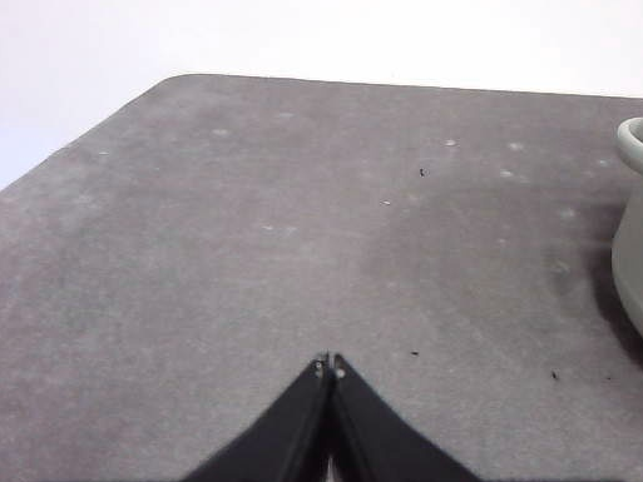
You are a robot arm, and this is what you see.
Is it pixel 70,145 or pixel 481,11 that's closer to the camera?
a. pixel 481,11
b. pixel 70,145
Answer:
b.
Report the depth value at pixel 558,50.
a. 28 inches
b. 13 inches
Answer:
a.
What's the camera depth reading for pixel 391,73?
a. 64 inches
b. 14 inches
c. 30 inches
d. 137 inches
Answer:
c.
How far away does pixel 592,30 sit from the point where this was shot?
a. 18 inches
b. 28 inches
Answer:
b.
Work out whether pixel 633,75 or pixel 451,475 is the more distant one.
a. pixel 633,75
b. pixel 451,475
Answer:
a.
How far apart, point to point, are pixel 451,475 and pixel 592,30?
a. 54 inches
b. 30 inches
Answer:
b.
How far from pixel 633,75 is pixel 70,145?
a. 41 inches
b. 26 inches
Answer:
b.
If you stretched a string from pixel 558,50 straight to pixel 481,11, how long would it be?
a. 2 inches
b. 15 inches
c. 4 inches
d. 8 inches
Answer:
c.
